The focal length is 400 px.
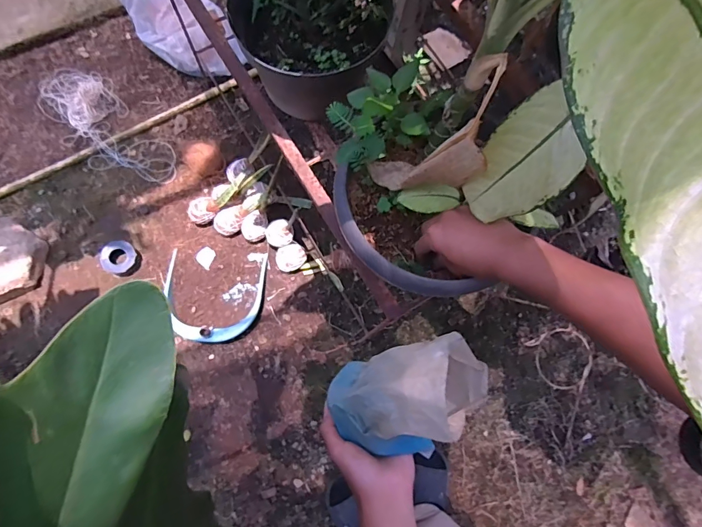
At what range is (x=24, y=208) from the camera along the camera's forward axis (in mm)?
1101

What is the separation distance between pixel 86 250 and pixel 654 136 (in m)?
1.244

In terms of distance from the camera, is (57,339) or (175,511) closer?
(57,339)

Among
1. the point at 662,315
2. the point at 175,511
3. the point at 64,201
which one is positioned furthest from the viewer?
the point at 64,201

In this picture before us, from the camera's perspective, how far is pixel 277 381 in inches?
41.99

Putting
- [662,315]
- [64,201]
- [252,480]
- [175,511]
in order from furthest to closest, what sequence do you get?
1. [64,201]
2. [252,480]
3. [175,511]
4. [662,315]

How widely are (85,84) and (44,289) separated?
0.593 metres

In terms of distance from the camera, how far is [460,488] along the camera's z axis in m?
1.034

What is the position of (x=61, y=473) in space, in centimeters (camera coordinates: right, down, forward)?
(-11.3, 8.2, 15.5)

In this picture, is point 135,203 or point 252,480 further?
point 135,203

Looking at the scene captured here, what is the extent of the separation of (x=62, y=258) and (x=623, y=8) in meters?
1.275

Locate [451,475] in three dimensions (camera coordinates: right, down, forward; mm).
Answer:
(263, 553, 1040)

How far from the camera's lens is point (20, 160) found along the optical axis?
1.138 m

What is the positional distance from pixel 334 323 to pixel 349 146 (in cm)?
70.6

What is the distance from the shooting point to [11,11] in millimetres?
1203

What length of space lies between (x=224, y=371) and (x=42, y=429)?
0.965 meters

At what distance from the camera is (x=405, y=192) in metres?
0.448

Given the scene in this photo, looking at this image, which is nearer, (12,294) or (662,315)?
(662,315)

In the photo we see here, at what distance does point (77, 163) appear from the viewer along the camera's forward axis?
1127 mm

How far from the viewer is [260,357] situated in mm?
1071

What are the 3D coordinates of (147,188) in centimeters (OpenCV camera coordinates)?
(-57.9, -21.3, 113.5)

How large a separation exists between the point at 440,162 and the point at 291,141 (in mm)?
382

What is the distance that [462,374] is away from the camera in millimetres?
380
